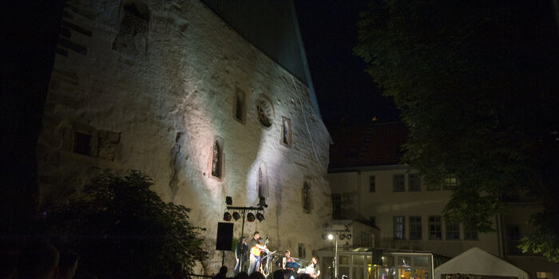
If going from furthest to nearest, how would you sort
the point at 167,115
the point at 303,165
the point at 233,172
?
the point at 303,165 > the point at 233,172 > the point at 167,115

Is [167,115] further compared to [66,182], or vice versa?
[167,115]

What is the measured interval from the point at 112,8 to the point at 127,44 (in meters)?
0.92

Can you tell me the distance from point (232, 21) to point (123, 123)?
6.31 m

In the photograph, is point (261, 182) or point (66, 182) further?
point (261, 182)

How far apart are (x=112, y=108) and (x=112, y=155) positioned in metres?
1.13

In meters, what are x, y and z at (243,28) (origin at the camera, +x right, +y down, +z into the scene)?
(-1.26, -3.95, 16.61)

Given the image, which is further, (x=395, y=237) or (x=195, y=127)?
(x=395, y=237)

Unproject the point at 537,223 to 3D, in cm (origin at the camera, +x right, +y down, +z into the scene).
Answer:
(607, 199, 1105)

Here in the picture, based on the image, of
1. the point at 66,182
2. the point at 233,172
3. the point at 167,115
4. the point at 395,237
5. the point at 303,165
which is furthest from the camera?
the point at 395,237

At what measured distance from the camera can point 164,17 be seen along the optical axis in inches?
513

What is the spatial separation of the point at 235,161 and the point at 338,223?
25.6ft

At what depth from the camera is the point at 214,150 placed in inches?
570

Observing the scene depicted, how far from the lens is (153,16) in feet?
41.7

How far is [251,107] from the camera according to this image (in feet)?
53.9

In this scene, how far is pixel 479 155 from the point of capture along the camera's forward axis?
36.5 ft

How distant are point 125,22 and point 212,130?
13.3 ft

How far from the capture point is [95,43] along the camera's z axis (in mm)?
10914

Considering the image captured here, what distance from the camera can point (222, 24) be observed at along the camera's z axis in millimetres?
15352

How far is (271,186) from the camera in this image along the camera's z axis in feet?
55.4

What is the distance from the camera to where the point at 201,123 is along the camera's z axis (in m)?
13.8

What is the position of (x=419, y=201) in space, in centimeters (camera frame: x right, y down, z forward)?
(733, 324, 2450)

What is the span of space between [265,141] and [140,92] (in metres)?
6.04
